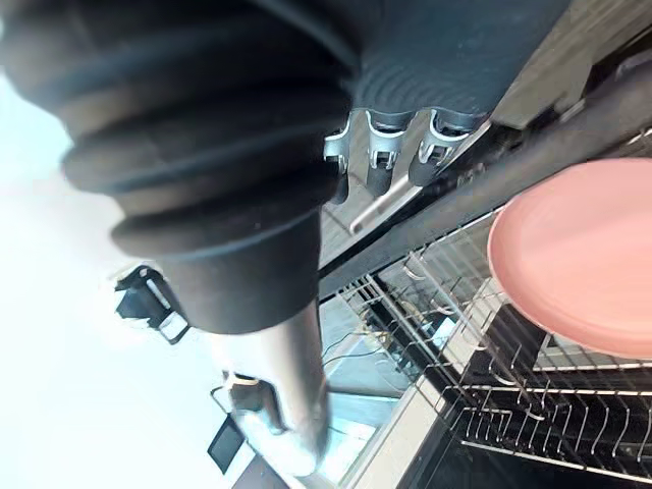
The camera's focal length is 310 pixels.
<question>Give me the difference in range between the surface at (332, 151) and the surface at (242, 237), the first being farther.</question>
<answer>14.5 cm</answer>
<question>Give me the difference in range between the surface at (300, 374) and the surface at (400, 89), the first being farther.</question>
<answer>2.4 cm</answer>
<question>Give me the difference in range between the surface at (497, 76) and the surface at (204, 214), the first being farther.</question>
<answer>4.5 cm</answer>
